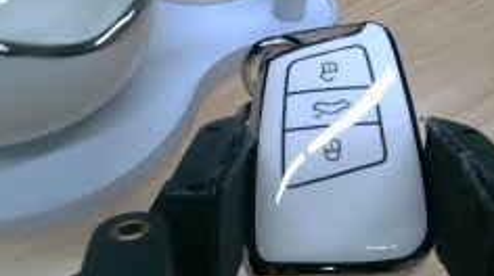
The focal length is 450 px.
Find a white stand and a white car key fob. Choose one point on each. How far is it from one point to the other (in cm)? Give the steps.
White stand: at (17, 189), depth ≈ 19.3 cm
White car key fob: at (338, 224), depth ≈ 8.5 cm
Offset across the image ≈ 12.5 cm
Depth offset = 19.3 − 8.5 = 10.8 cm
Distance = √(offset across the image² + depth offset²) = √(12.5² + 10.8²) = 16.5 cm
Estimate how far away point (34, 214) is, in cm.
18.7
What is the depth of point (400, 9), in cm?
30.2
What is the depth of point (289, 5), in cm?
25.9
